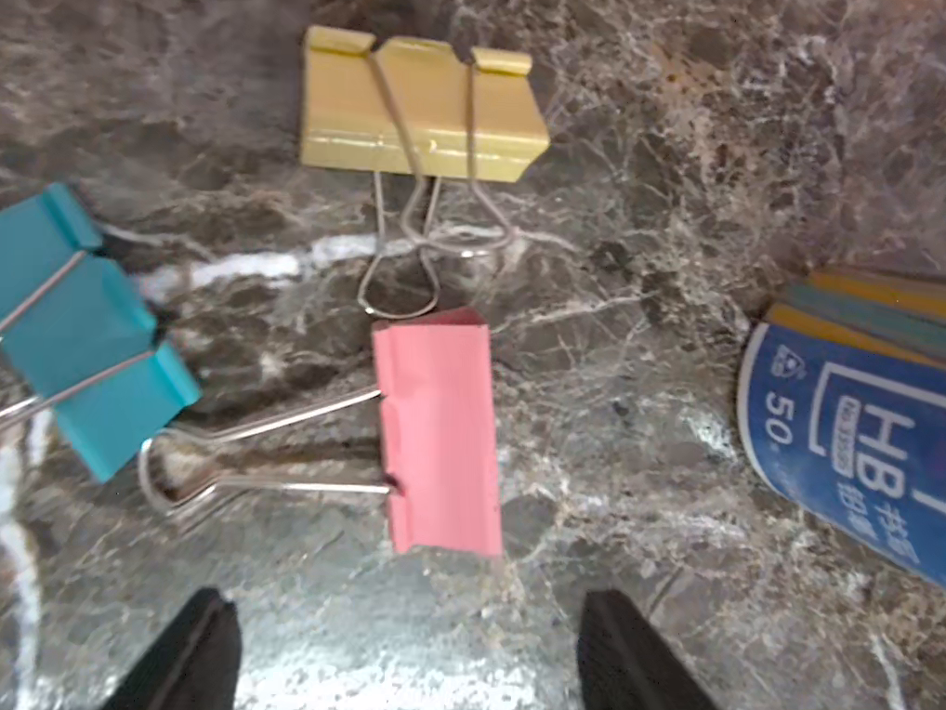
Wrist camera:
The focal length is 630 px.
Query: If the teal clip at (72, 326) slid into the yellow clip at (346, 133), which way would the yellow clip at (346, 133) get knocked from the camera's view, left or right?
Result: right
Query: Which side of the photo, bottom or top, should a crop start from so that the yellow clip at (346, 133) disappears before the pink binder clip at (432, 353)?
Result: top
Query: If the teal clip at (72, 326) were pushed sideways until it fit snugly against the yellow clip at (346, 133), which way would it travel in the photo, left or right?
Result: right
